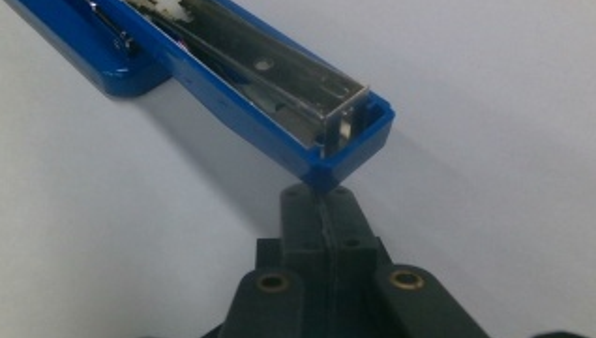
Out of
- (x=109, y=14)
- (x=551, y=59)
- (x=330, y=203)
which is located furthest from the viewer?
(x=551, y=59)

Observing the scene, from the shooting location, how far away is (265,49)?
10.6 centimetres

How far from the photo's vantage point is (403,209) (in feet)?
0.412

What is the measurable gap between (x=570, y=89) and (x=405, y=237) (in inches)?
3.64

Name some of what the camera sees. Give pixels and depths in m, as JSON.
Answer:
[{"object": "stapler", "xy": [255, 70], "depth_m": 0.102}]

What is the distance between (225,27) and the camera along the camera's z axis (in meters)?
0.113

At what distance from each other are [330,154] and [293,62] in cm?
2.6

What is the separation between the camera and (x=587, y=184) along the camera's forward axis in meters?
0.134

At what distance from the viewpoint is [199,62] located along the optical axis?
10.8cm

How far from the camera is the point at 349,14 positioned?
0.174 m

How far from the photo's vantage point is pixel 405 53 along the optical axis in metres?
0.163

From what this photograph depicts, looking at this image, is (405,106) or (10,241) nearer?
(10,241)

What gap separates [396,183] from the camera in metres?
0.131

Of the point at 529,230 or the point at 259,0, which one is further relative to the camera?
the point at 259,0

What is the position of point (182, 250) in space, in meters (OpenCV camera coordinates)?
(-0.033, 0.023, 0.114)

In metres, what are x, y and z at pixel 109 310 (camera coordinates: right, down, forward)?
(-0.050, 0.038, 0.104)

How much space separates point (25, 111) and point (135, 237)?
0.066 metres

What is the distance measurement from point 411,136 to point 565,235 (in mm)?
54
